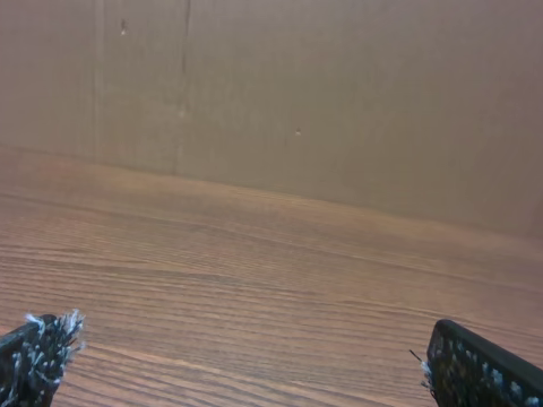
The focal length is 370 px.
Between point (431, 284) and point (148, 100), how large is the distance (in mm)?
491

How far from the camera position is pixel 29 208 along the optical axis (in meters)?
0.459

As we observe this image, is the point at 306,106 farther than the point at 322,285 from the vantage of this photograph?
Yes

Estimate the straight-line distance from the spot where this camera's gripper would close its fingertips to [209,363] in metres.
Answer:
0.231

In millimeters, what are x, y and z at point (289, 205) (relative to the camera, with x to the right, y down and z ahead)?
(28, 3, 596)

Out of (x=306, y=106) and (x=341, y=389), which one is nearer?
(x=341, y=389)

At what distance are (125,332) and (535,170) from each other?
63.1 centimetres

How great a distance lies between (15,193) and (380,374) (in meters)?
0.505

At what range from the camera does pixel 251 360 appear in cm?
31.0

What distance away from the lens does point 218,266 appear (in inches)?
16.55

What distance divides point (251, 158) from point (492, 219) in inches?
16.35

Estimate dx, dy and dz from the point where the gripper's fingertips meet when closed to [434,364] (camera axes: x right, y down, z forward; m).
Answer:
(0.047, 0.007, 0.001)

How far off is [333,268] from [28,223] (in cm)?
37.6

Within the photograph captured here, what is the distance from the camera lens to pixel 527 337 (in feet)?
1.309

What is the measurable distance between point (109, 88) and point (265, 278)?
0.407m

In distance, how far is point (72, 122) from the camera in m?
0.605

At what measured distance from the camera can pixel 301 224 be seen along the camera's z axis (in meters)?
0.543

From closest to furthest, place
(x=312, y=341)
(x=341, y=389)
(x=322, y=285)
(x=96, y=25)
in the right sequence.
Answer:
1. (x=341, y=389)
2. (x=312, y=341)
3. (x=322, y=285)
4. (x=96, y=25)

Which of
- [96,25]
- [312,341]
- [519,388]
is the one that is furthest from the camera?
[96,25]

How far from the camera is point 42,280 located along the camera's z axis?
1.144ft

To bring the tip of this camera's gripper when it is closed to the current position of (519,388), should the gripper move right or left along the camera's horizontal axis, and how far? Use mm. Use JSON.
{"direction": "right", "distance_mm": 50}

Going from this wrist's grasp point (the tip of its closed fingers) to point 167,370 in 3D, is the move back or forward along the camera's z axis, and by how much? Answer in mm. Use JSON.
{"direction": "forward", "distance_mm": 192}

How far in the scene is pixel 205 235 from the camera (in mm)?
473

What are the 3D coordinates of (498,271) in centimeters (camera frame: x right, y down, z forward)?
(31.0, 9.4, 51.6)

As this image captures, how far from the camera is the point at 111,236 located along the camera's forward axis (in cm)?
43.5

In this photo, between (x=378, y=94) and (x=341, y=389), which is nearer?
(x=341, y=389)

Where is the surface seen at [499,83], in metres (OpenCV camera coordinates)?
(0.330, -0.175, 0.544)
